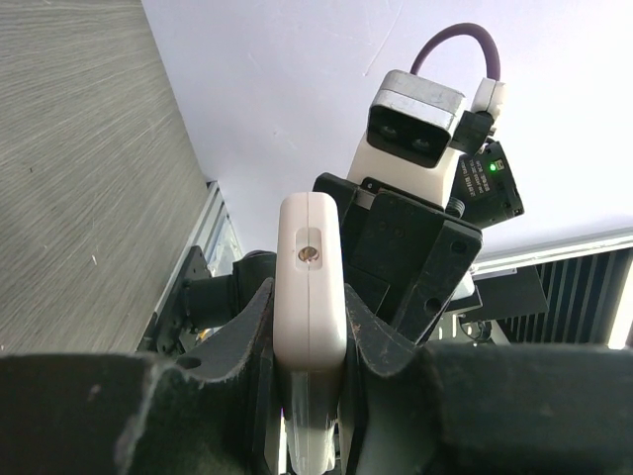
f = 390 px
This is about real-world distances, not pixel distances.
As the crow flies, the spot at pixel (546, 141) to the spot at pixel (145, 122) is 0.687m.
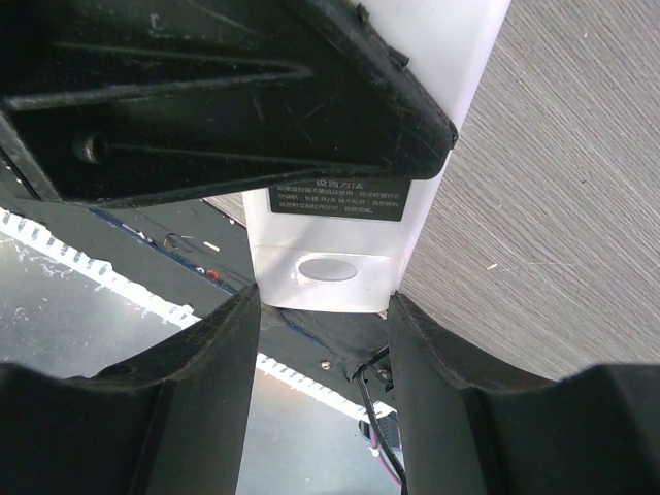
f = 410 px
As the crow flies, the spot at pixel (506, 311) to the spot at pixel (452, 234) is 0.097m.
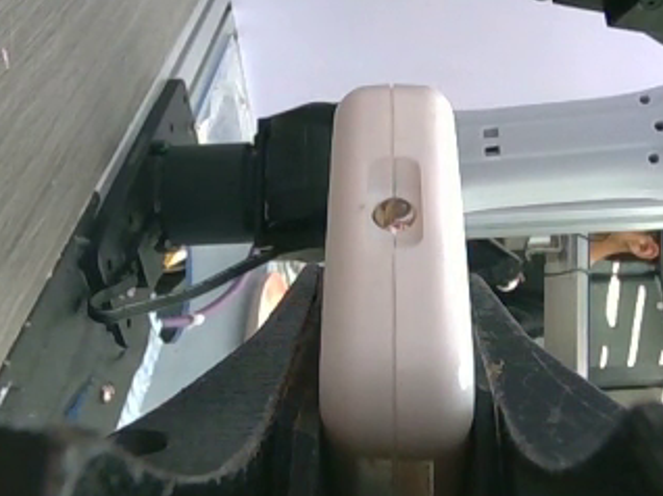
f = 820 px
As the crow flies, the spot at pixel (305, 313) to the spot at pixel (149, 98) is 0.431m.
